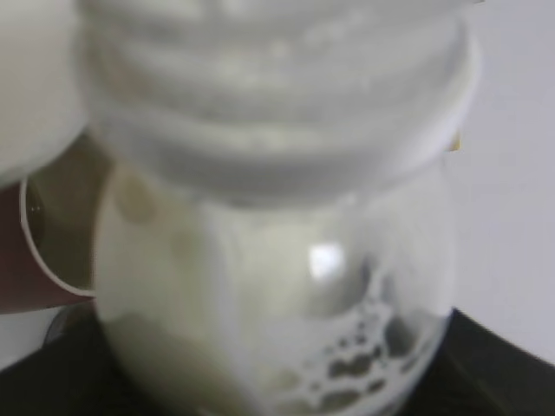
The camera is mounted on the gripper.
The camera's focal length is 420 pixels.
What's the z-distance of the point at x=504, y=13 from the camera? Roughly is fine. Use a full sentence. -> From the viewpoint of this photo, the point at x=504, y=13 is 40 cm away.
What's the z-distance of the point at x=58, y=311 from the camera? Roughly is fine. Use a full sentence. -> From the viewpoint of this photo, the point at x=58, y=311 is 25 cm away.
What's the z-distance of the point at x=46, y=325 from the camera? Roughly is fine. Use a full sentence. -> From the viewpoint of this photo, the point at x=46, y=325 is 24 cm away.
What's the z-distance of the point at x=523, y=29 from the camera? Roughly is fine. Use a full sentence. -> From the viewpoint of this photo, the point at x=523, y=29 is 39 cm away.
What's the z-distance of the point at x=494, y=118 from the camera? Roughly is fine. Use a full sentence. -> From the viewpoint of this photo, the point at x=494, y=118 is 38 cm away.
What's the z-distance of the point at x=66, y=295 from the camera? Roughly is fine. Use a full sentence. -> From the viewpoint of this photo, the point at x=66, y=295 is 17 cm away.
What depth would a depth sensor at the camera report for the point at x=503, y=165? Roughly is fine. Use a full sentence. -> The scene depth at the point at x=503, y=165 is 38 cm.
